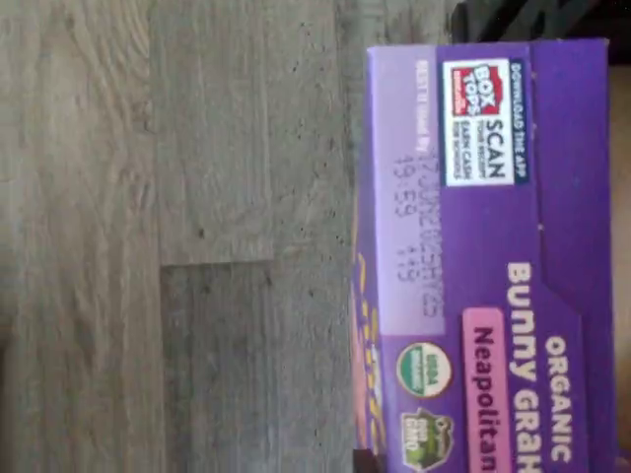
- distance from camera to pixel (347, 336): 44.1 cm
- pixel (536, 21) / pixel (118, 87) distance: 30.3 cm
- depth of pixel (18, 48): 44.9 cm
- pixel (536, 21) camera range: 28.8 cm
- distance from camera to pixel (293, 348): 44.0 cm
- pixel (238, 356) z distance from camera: 43.8 cm
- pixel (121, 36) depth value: 45.1 cm
